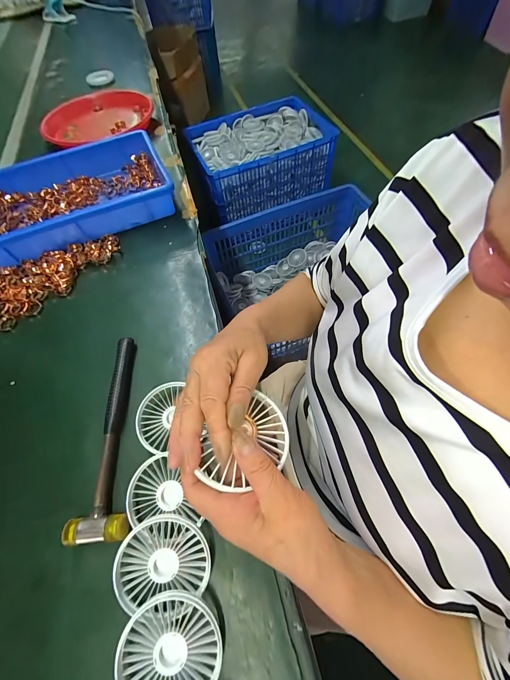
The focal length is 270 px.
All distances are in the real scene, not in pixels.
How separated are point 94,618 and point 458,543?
325mm

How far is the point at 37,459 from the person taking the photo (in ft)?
1.127

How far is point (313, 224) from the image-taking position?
1186 millimetres

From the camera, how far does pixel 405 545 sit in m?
0.205

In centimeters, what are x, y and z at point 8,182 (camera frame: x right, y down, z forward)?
(-50.0, -32.0, 55.2)

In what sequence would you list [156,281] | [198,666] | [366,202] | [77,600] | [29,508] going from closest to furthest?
[198,666]
[77,600]
[29,508]
[156,281]
[366,202]

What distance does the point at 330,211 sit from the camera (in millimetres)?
1150

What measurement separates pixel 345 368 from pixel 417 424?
0.071 meters

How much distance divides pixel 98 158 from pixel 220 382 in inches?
24.97

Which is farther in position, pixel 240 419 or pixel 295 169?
pixel 295 169

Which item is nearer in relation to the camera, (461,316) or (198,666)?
(461,316)

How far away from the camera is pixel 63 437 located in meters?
0.356

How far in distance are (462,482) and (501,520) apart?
0.075 feet

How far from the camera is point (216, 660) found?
0.791ft

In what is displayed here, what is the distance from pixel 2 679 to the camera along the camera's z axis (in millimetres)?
242

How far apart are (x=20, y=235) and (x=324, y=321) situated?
1.634ft

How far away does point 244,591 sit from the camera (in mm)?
269

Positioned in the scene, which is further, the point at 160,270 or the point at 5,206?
the point at 5,206

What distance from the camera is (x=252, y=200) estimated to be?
4.494 feet

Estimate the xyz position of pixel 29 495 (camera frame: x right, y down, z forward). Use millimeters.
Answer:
(-266, 183, 320)

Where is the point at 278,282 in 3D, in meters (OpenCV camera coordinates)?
(0.112, -0.267, 1.271)

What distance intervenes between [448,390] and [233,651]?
303mm

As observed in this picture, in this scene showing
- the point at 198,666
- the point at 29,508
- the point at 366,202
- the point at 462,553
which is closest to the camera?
the point at 462,553
